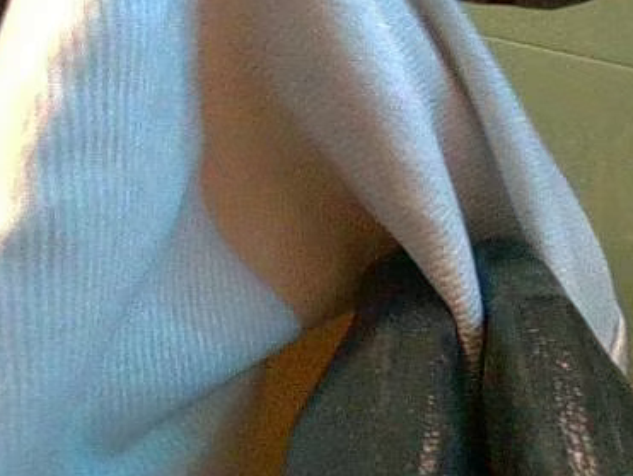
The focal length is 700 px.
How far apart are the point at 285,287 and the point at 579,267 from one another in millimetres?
39

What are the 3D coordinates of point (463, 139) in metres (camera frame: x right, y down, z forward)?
(0.018, -0.012, 0.083)

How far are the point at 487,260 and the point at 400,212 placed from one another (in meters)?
0.014

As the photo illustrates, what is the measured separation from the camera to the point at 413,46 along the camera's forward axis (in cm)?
7.6

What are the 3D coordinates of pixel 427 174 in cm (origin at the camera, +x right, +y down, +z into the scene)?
(1.2, -0.7, 7.2)

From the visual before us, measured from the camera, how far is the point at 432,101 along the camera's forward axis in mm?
79

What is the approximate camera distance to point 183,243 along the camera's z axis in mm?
78

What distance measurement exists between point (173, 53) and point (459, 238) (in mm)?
35

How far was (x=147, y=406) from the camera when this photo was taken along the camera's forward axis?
2.95 inches

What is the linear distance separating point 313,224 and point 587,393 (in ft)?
0.116

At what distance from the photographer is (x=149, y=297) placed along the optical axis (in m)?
0.075

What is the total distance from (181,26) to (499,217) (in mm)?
46

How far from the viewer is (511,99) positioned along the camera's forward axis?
0.268 feet

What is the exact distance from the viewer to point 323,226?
81 mm

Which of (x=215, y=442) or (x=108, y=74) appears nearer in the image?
(x=108, y=74)

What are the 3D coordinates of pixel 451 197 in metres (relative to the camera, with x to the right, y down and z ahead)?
(0.015, -0.004, 0.074)

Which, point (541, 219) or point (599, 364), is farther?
point (541, 219)

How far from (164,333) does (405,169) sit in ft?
0.100

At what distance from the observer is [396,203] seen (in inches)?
2.86

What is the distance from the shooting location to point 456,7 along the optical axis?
0.077m
